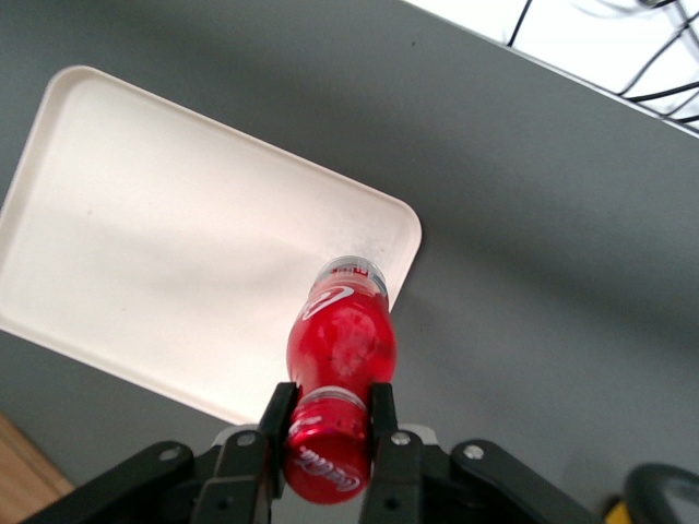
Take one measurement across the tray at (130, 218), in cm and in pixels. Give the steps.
Real size: about 27.4 cm
Opposite edges: (139, 384), (246, 135)
Size in pixels = sqrt((246 - 139)^2 + (384 - 135)^2) = 271 px
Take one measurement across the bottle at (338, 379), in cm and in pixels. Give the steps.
Real size: about 3.7 cm
Opposite edges: (290, 379), (389, 381)
Size in pixels = sqrt((389 - 290)^2 + (381 - 379)^2) = 99 px
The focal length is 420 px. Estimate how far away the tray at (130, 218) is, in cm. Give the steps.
Distance = focal length * real size / size in pixels = 420 * 27.4 / 271 = 42.5 cm
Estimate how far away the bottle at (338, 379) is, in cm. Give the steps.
Distance = focal length * real size / size in pixels = 420 * 3.7 / 99 = 15.7 cm
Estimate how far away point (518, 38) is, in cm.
40.8
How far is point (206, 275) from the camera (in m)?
0.417
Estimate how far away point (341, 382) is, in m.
0.139
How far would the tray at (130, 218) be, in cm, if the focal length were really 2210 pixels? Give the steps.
Distance = focal length * real size / size in pixels = 2210 * 27.4 / 271 = 223.4 cm
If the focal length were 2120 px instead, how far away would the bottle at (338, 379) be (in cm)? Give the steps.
Distance = focal length * real size / size in pixels = 2120 * 3.7 / 99 = 79.2 cm
